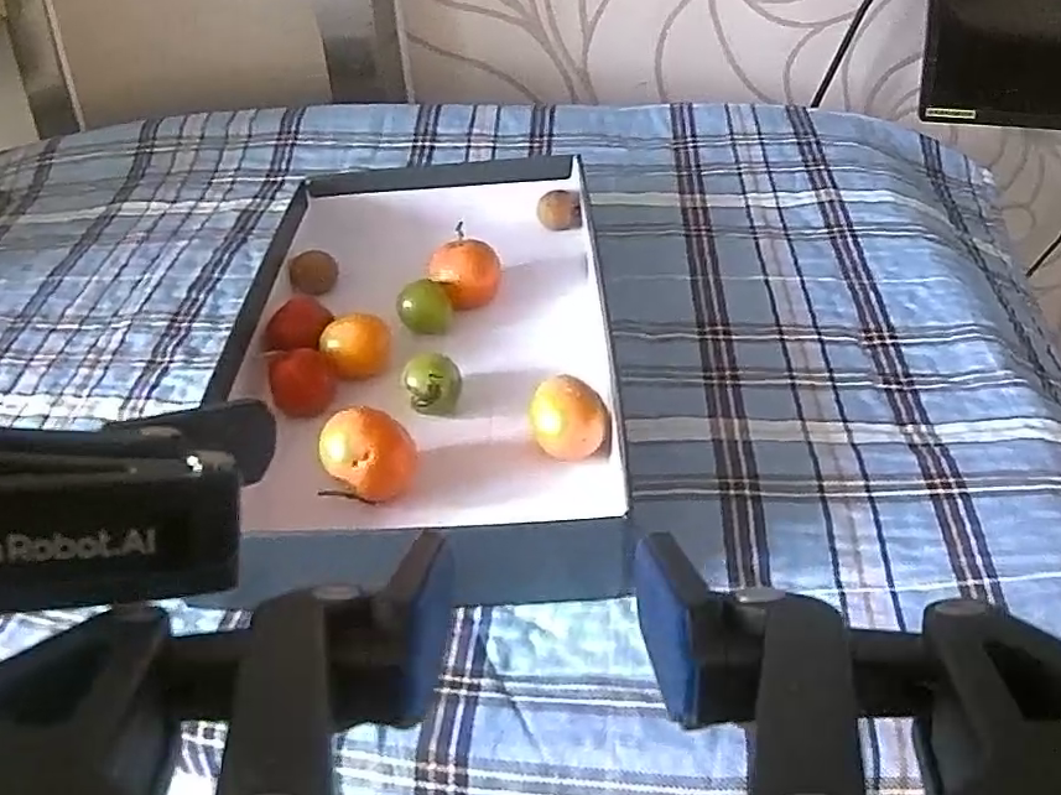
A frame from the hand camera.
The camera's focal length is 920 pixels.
Would the large orange fruit near (365, 448) need to be nudged right or left to be horizontally centred in the image?
right
Does the large orange fruit near (365, 448) have a width below 6.6 centimetres? Return a boolean.
True
